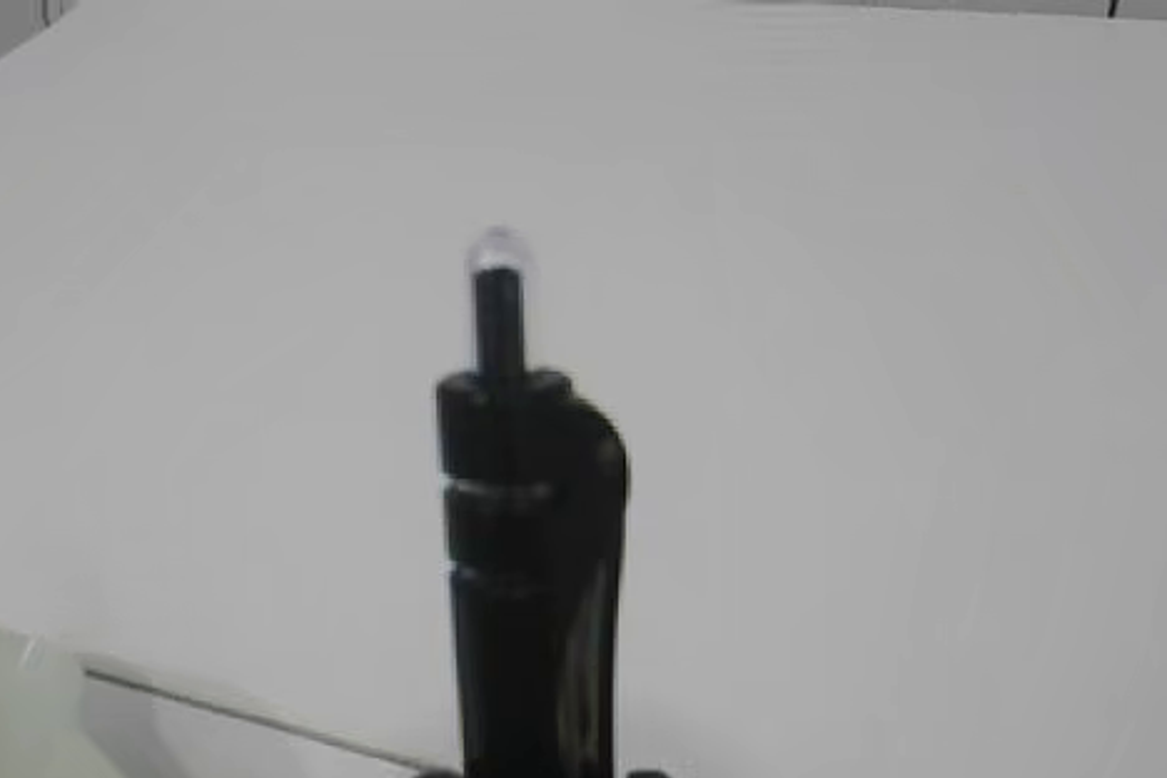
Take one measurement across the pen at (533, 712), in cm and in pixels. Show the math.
True span ~ 1.4 cm
Edge pixels: (459, 716), (613, 708)
Span in pixels = sqrt((613 - 459)**2 + (716 - 708)**2) = 154 px
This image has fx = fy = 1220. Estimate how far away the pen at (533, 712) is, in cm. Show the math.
Depth = focal length * true span / span in pixels = 1220 * 1.4 / 154 = 11.1 cm
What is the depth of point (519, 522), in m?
0.10
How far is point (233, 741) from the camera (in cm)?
40.3
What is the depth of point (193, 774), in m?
0.40
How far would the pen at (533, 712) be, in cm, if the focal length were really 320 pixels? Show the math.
Depth = focal length * true span / span in pixels = 320 * 1.4 / 154 = 2.9 cm
